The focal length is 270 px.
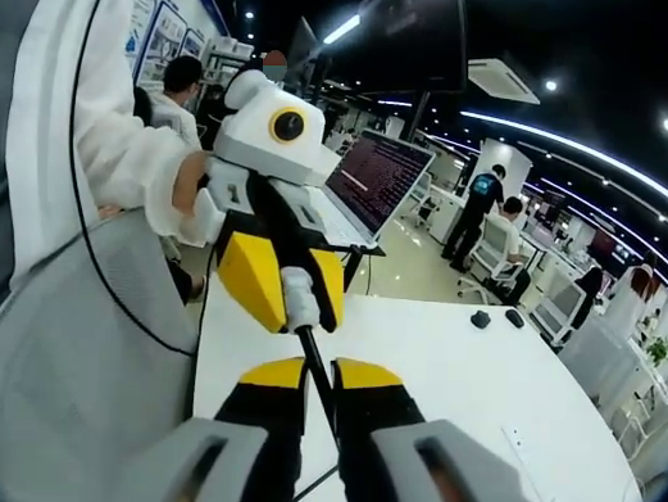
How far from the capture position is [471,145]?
17.153 ft

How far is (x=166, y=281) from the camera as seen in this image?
1.044 feet

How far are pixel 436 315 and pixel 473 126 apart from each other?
5.681 metres

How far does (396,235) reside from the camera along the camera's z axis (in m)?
3.725

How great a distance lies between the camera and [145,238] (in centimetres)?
27.2

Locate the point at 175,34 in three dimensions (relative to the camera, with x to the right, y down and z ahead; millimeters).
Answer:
(-1577, -2154, 1681)

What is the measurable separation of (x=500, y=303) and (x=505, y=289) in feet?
0.576

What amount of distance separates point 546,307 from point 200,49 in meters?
4.924

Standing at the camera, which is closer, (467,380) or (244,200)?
(244,200)

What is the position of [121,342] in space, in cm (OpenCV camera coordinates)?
(-22.4, 10.0, 20.9)

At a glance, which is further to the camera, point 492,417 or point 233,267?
point 492,417

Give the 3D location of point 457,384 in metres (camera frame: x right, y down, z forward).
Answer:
(0.273, 0.297, 0.503)

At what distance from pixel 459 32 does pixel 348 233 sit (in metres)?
0.475

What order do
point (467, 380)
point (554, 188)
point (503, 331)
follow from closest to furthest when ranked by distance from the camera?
point (467, 380) → point (503, 331) → point (554, 188)

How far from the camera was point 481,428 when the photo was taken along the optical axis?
400 millimetres

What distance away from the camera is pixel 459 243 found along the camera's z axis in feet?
11.390

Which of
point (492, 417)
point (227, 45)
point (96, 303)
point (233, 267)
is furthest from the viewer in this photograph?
point (227, 45)

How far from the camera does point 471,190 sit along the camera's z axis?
310.5 centimetres

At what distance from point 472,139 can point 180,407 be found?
6465 millimetres

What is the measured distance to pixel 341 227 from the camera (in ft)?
2.066

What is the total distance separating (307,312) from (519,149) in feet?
21.797

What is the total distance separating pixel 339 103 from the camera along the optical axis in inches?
177.97
